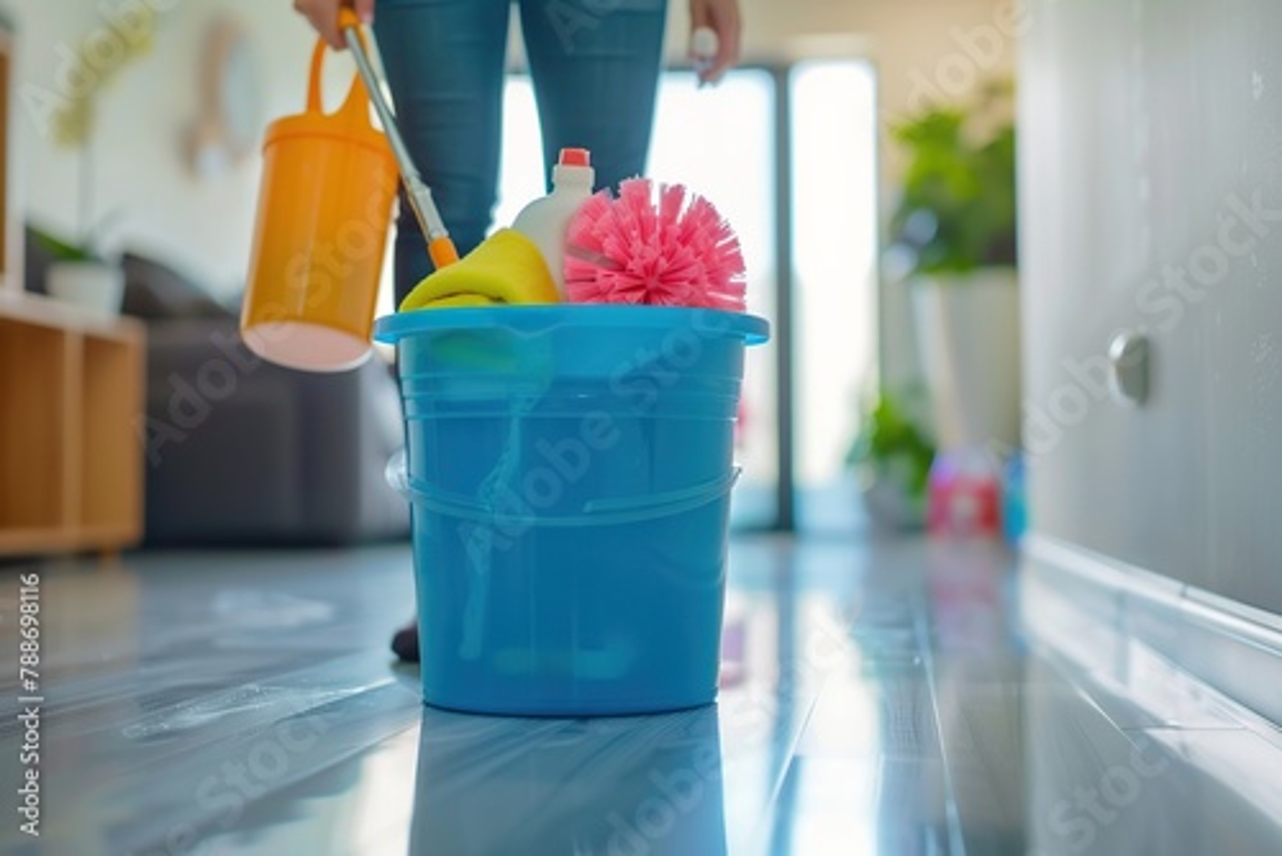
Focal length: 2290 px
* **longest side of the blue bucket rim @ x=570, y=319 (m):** 0.27
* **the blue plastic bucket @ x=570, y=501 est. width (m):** 0.29
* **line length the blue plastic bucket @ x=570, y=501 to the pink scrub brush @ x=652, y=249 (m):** 0.19
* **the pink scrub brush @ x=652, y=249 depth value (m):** 1.62
